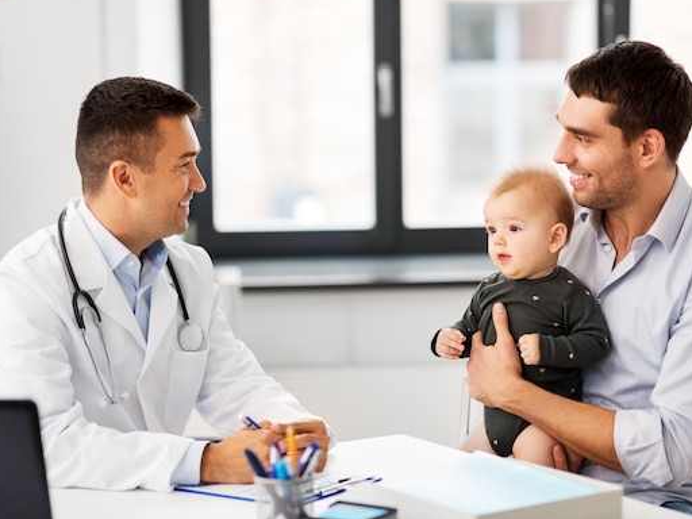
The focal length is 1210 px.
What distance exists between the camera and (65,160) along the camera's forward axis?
3.26 metres

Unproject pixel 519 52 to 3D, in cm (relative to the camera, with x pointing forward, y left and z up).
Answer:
(385, -55, 66)

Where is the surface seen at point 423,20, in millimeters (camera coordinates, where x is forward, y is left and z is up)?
(3830, -245, 753)

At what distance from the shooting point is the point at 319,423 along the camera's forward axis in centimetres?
187

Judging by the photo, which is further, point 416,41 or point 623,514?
point 416,41

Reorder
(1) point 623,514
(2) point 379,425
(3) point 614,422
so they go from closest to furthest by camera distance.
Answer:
(1) point 623,514 < (3) point 614,422 < (2) point 379,425

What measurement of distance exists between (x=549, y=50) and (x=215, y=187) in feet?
3.75

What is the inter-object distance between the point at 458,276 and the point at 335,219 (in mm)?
616

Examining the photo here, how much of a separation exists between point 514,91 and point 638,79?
189 cm

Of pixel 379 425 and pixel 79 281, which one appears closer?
pixel 79 281

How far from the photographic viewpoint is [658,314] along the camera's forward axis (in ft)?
6.43

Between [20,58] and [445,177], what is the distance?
138 centimetres

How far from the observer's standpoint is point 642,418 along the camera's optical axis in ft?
6.14

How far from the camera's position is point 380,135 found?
3831 millimetres

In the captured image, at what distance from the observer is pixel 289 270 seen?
142 inches

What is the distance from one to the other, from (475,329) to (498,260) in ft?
0.47

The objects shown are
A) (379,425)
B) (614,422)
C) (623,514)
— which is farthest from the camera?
(379,425)

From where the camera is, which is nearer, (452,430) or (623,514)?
(623,514)

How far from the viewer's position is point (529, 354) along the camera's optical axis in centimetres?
194

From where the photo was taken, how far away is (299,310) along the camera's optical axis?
11.3 feet

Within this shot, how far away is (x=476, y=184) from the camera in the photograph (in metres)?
3.90

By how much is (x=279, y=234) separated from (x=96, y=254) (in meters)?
1.90

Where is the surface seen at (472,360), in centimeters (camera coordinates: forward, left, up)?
(203, -21, -17)
